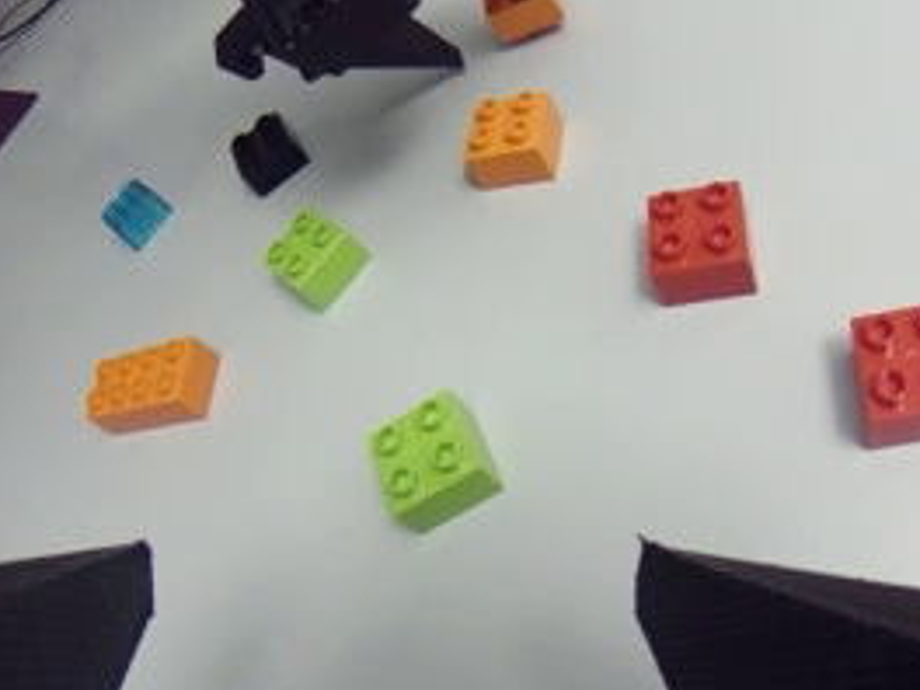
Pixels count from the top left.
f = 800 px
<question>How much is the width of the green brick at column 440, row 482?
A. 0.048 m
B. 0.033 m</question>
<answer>B</answer>
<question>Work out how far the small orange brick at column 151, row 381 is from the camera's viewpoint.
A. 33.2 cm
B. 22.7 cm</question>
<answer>A</answer>
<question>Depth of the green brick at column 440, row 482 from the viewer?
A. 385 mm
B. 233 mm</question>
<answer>B</answer>
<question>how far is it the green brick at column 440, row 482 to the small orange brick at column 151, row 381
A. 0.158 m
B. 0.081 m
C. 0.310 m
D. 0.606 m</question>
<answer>A</answer>
